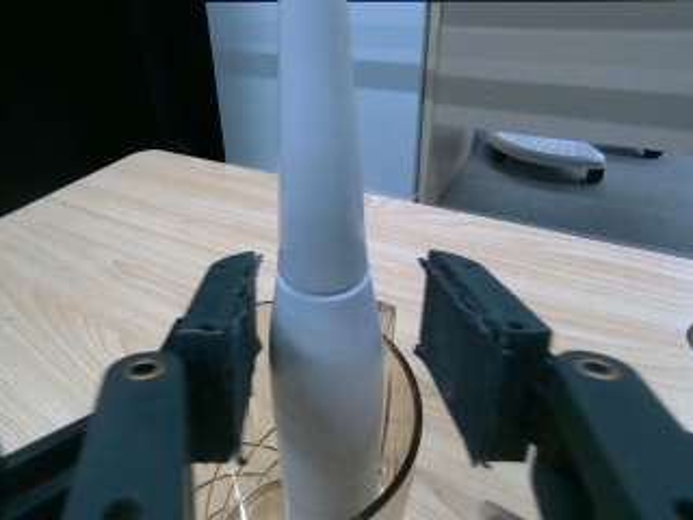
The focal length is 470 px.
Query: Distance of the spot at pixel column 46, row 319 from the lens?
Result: approx. 30 cm
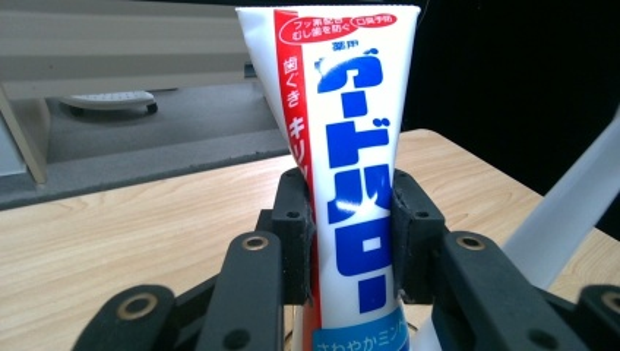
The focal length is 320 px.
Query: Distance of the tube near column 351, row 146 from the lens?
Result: approx. 8 cm
